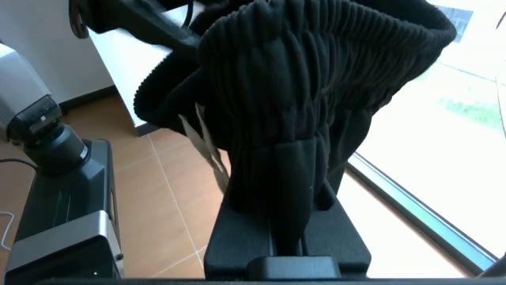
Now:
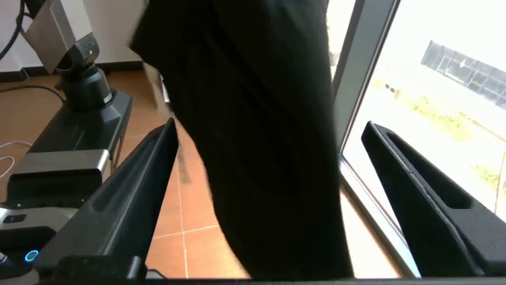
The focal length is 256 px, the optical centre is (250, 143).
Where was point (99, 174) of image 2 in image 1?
[103, 240]
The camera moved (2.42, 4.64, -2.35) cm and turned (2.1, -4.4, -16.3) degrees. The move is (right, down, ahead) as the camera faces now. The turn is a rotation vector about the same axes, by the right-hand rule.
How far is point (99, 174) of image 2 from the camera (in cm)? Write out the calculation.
Same point in image 1: (103, 240)
Lens distortion: small
Without the rotation = (103, 240) rotated by (-2.1, 4.4, 16.3) degrees = (105, 205)
Disparity in y = 205 - 174 = 31 px
Pixels from centre = 205 - 143 = 62 px
Depth = (focal length * move down - pixels from centre * move ahead) / disparity = (256 * 4.64 - 62 * (-2.35)) / 31 = (1187.84 - (-145.7)) / 31 = 1333.54 / 31 = 43.0 cm
